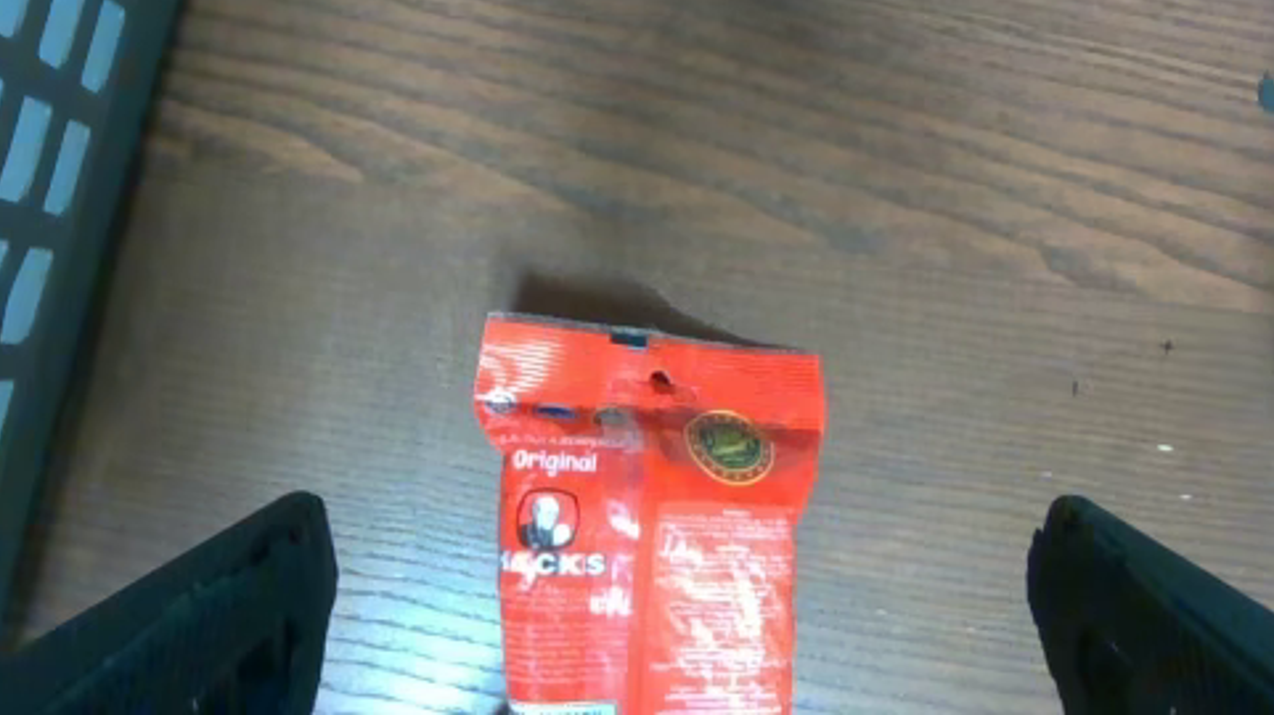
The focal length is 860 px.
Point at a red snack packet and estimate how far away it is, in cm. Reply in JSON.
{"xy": [655, 432], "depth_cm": 25.6}
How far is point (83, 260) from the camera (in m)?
0.27
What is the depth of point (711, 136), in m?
0.31
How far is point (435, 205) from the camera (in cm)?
29.5
